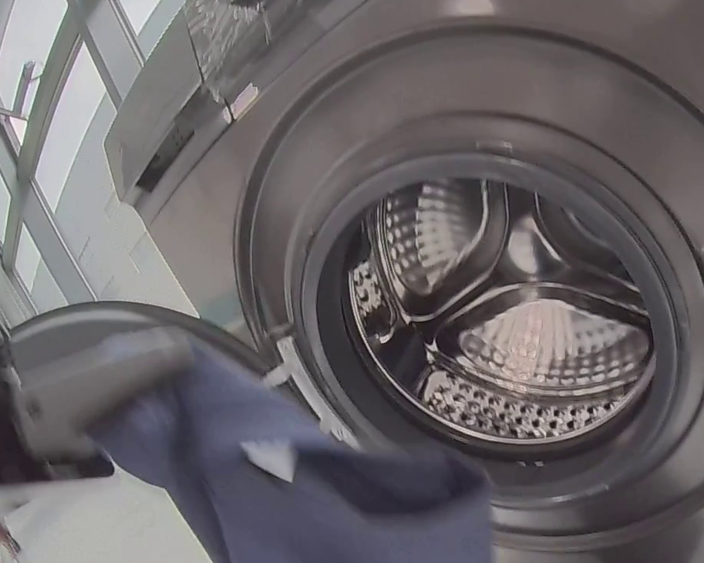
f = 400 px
### Estimate the camera's range to point <387, 398>.
A: 0.763 m
B: 1.361 m
C: 0.428 m
D: 0.240 m
C

### Does point <423, 151> fall at a range of less than 0.2 m from the camera?
A: No
B: Yes
A

### I'm trying to figure out if point <657, 541> or point <490, 374> is closer to the camera. Which?
A: point <490, 374>
B: point <657, 541>
B

### Let me know the depth of point <539, 395>.
A: 0.964 m
B: 0.518 m
C: 1.794 m
D: 3.339 m
B

### Estimate depth: point <348, 83>.
A: 0.262 m
B: 0.517 m
A

### Tell me how far it is between point <539, 395> and point <348, 83>.
A: 0.224 m
B: 0.471 m
B

### distance from camera to point <67, 218>?
A: 0.919 m
B: 1.437 m
C: 2.245 m
C

